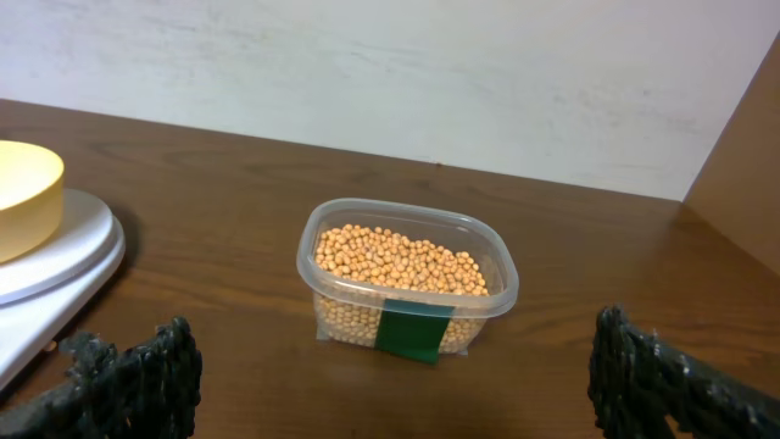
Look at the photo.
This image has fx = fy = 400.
Seen from the camera, the white kitchen scale at column 53, row 278 lies at a depth of 10 inches.
The fingertips would draw level with the pale yellow bowl at column 31, row 165 after a forward move of 8 inches.
To line up with the pale yellow bowl at column 31, row 165, the gripper must shift left.
Seen from the wrist camera, the white kitchen scale at column 53, row 278 is offset from the fingertips by 9 inches left.
To bring the tool in line with the green label at column 412, row 323, nudge it right.
